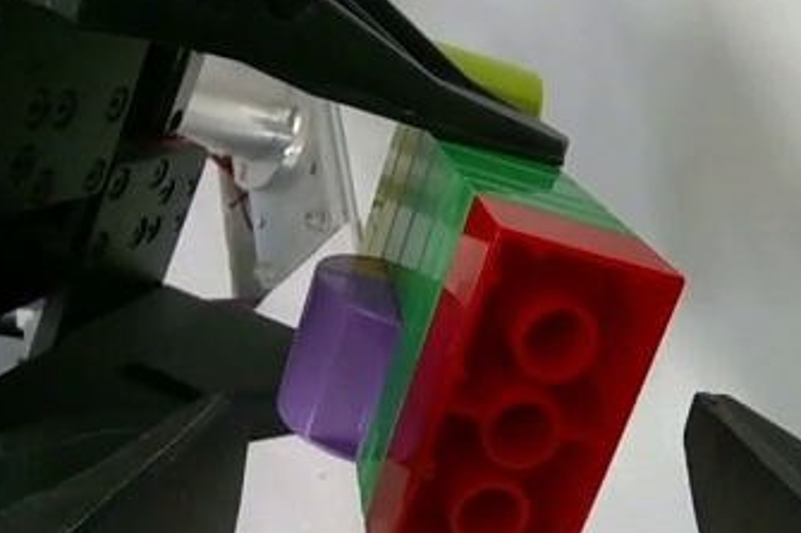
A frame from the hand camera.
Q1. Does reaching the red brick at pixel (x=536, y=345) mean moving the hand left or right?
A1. Right

